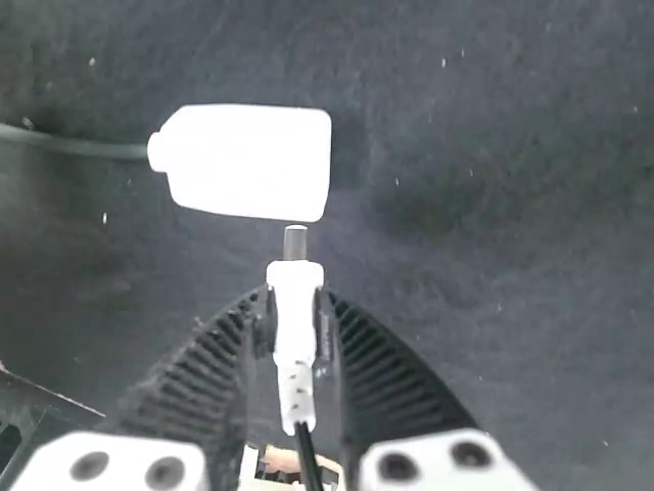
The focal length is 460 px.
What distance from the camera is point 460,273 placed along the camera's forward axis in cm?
17.6

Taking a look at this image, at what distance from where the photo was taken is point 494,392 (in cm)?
21.4

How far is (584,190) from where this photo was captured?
0.152 m

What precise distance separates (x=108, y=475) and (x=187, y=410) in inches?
0.67

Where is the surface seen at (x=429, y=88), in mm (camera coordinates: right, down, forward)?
(32, -44, 136)

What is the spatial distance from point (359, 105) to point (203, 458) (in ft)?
0.342

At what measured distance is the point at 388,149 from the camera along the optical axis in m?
0.148

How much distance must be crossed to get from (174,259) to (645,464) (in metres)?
0.260

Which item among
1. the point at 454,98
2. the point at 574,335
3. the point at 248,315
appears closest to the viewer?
the point at 248,315

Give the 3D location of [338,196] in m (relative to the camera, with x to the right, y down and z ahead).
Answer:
(0.006, -0.014, 0.160)

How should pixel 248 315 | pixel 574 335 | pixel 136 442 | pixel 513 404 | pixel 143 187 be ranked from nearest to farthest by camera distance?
pixel 136 442, pixel 248 315, pixel 143 187, pixel 574 335, pixel 513 404

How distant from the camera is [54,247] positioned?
0.183 meters

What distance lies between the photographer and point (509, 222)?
0.161 meters

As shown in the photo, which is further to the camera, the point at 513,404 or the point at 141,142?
the point at 513,404

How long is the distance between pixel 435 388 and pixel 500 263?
93mm

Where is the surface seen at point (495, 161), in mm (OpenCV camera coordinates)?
(55, -25, 148)

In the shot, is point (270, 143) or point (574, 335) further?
point (574, 335)

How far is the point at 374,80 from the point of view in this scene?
135 mm

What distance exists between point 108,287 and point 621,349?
0.707ft

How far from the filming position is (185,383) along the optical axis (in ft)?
0.302

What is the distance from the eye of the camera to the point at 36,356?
226 mm

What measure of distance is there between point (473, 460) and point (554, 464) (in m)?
0.212

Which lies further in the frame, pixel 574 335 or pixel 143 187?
pixel 574 335
